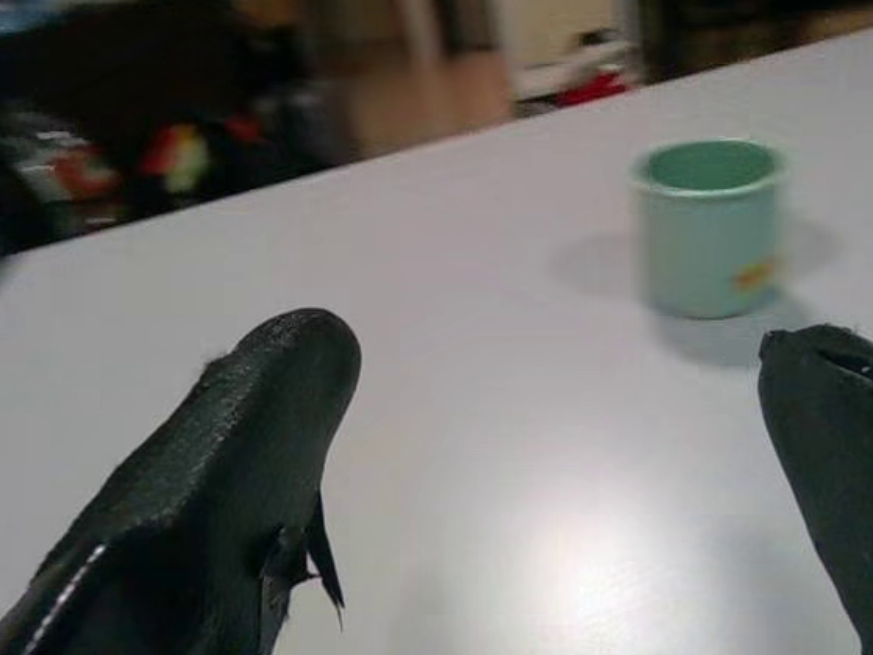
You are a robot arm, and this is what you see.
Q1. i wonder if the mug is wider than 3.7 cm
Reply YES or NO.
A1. YES

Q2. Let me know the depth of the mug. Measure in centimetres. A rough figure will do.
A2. 32

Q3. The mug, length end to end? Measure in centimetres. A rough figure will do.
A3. 10

